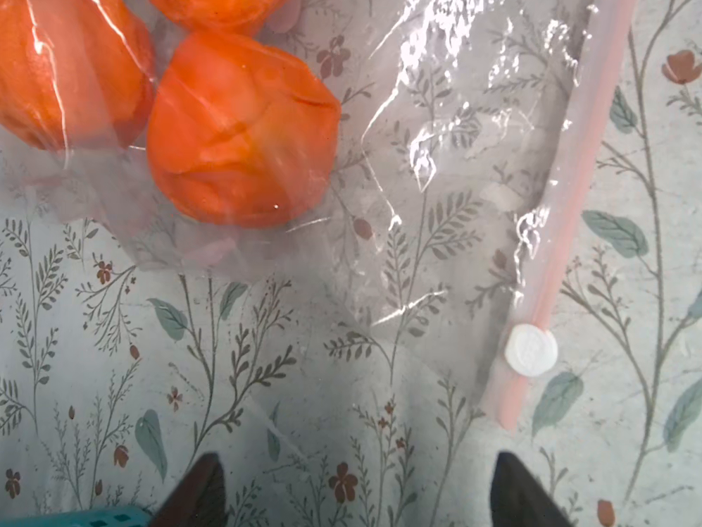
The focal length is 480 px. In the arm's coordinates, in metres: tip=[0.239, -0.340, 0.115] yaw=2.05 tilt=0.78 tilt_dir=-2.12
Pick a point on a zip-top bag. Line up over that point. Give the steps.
Zip-top bag: at (468, 28)
Going straight down, the gripper lands at: (471, 390)
Gap right in the picture ≈ 0.005 m
Gap up in the picture ≈ 0.138 m
Picture right, in the arm's axes = (cos(yaw), sin(yaw)) = (cos(2.05), sin(2.05)) = (-0.461, 0.887)
Picture up, in the arm's axes = (-sin(yaw), cos(yaw)) = (-0.887, -0.461)
Move = gap right × picture right + gap up × picture up = 0.005 × (-0.461, 0.887) + 0.138 × (-0.887, -0.461) = (-0.125, -0.059) m
Target = tip + move = (0.239, -0.340) + (-0.125, -0.059) = (0.114, -0.399) m
Length of the move = √((-0.125)² + (-0.059)²) = 0.138 m
Lined up before moving (within 0.02 m)? 0.138 ≥ 0.02, so no
